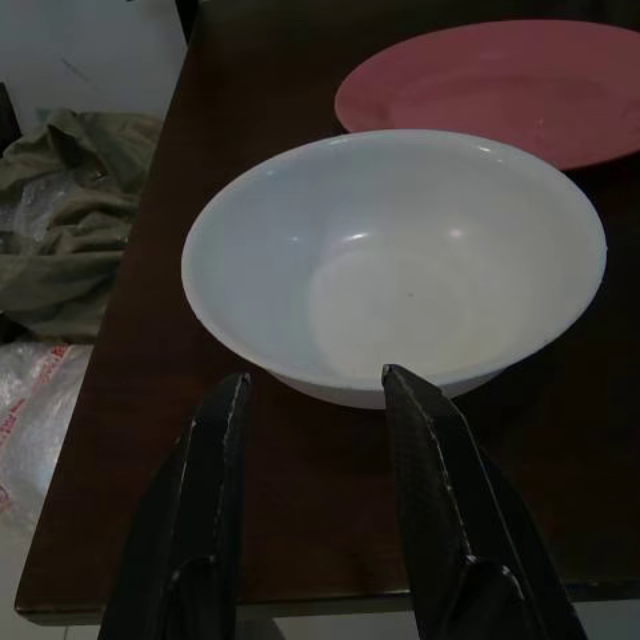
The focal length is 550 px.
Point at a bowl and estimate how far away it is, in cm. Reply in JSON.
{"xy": [440, 254], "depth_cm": 25.1}
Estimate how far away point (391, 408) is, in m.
0.104
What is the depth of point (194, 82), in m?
0.463
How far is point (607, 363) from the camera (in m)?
0.209
